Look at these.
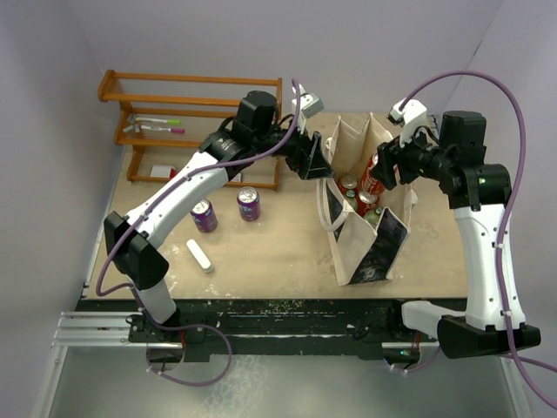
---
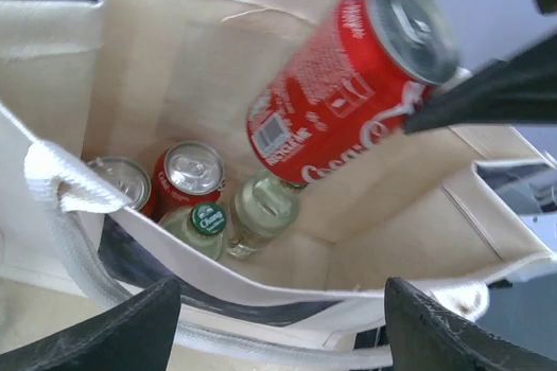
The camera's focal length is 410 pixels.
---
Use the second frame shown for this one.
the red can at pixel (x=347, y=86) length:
0.117 meters
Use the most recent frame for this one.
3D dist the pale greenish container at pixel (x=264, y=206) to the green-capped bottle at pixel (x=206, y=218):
0.088 meters
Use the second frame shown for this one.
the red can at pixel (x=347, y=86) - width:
0.058 meters
